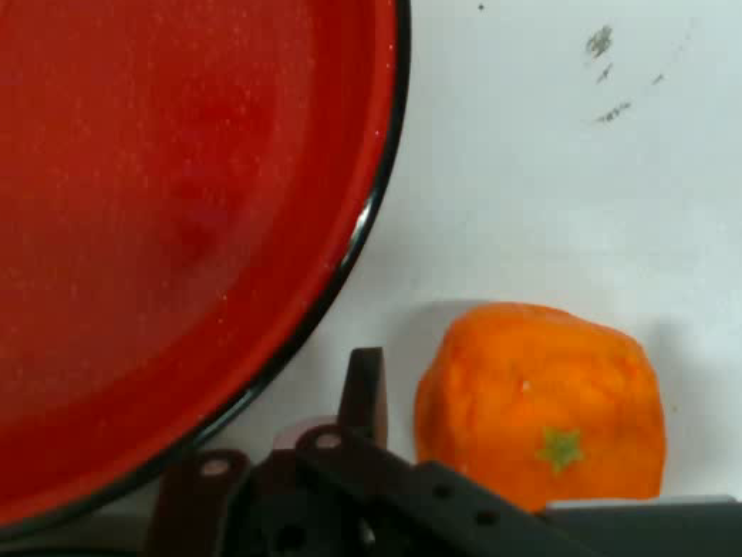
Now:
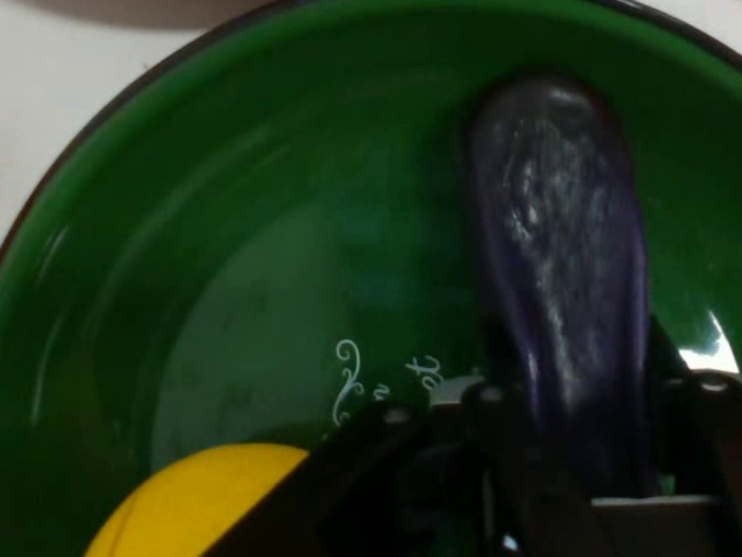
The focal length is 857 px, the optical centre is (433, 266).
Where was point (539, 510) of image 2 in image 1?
on the gripper
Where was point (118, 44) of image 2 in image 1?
out of view
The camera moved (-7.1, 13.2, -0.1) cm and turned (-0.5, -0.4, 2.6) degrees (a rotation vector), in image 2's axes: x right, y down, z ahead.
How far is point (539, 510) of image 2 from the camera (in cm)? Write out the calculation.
Match in image 1: it moves with the camera, so can't triangulate
Depth ≈ 10.8 cm
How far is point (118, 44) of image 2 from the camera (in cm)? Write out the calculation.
Match in image 1: out of view, so can't triangulate
Depth ≈ 22.2 cm
